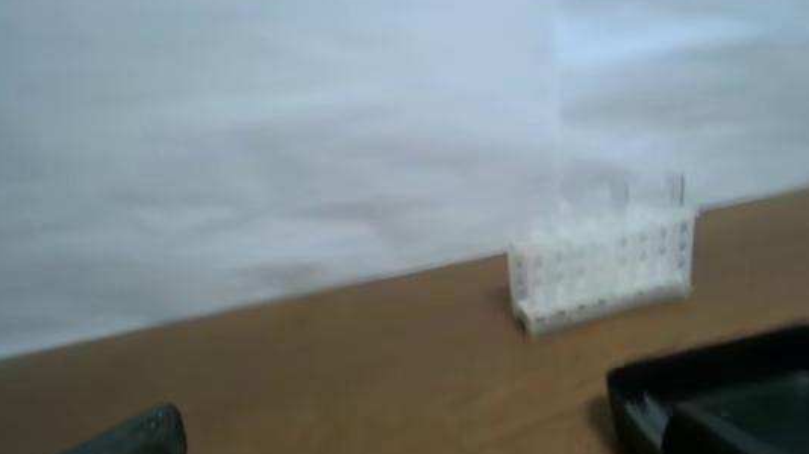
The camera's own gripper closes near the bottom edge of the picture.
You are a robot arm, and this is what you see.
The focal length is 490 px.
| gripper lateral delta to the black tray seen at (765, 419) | right: 23.3 cm |
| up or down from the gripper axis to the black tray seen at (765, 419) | down |
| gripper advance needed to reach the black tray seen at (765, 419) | 20.0 cm |
